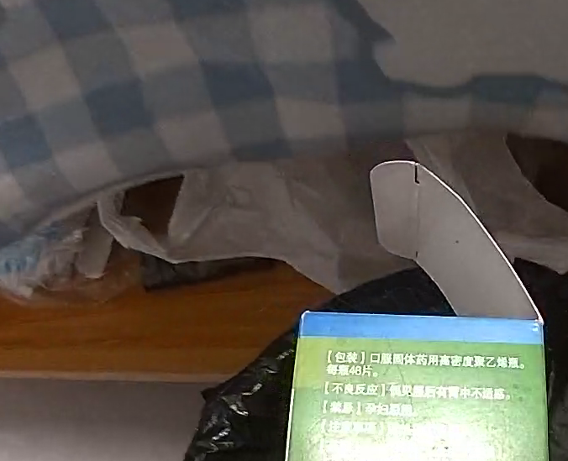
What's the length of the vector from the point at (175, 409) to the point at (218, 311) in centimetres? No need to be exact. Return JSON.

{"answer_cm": 19}

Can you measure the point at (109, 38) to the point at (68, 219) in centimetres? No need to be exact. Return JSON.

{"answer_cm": 25}

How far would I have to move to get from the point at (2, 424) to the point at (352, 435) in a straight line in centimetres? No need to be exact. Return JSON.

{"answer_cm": 57}

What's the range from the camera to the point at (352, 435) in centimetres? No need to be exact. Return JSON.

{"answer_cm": 8}

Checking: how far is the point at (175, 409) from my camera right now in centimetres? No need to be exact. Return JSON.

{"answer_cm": 47}

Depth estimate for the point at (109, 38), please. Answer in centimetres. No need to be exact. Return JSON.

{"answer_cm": 10}

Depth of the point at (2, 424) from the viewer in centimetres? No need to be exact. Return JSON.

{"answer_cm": 50}

